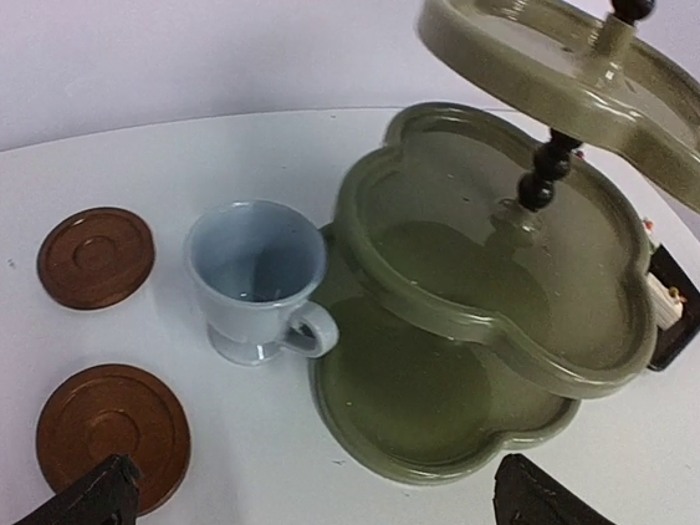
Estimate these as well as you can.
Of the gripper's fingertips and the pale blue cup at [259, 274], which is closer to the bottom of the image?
the gripper's fingertips
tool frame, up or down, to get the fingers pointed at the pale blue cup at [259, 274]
down
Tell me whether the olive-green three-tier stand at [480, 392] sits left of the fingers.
no
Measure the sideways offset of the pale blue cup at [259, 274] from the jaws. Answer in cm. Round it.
left: 4 centimetres
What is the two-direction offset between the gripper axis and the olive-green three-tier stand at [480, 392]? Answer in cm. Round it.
right: 13 centimetres, down: 14 centimetres
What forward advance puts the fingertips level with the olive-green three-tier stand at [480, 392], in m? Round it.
0.18 metres
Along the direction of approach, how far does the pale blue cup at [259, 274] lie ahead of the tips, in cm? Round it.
22 centimetres
